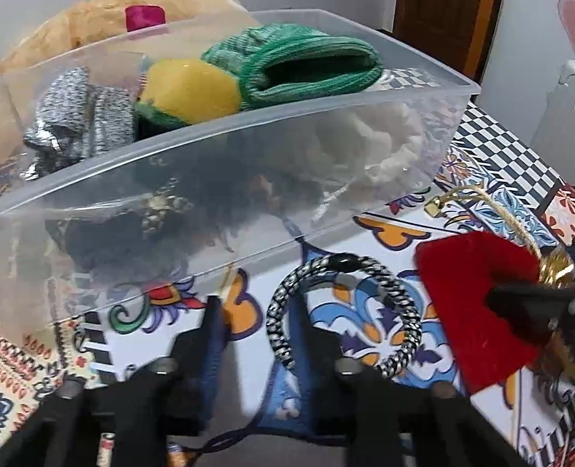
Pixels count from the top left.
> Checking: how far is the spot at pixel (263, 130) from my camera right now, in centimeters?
About 9.3 cm.
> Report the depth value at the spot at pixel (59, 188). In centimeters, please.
About 6.9 cm.
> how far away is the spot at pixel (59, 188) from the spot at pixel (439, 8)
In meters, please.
About 2.197 m.
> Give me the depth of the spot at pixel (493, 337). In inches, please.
About 4.8 in.
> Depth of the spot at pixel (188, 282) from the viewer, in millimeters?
About 138 mm.
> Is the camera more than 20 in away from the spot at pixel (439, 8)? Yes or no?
Yes.
